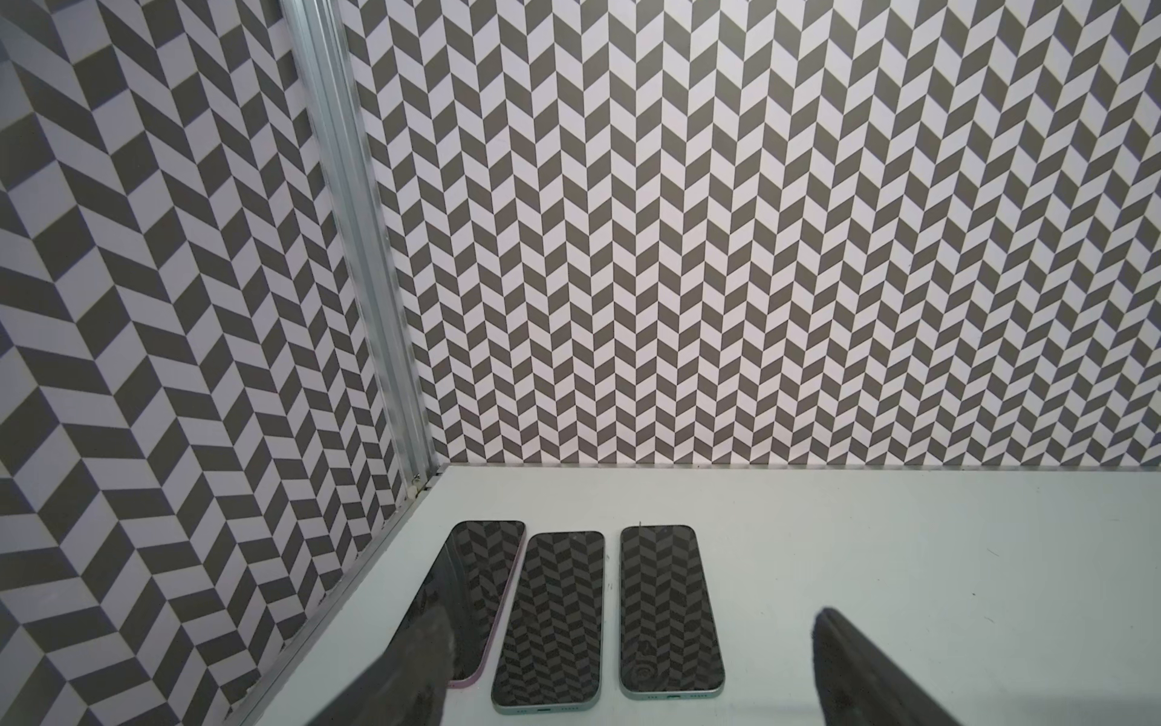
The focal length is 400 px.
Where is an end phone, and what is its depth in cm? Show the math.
Pixel: (669, 607)
Opposite edges: (620, 613), (712, 610)
Apparent size = √((712 - 620)² + (613 - 610)²) = 92 px
Actual size ≈ 7.2 cm
Depth = focal length · actual size / apparent size = 400 · 7.2 / 92 = 31.3 cm
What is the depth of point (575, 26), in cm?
37.2
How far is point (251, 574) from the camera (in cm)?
31.2
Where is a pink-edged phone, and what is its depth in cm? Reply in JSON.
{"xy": [468, 591], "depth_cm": 33.2}
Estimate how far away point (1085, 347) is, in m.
0.474
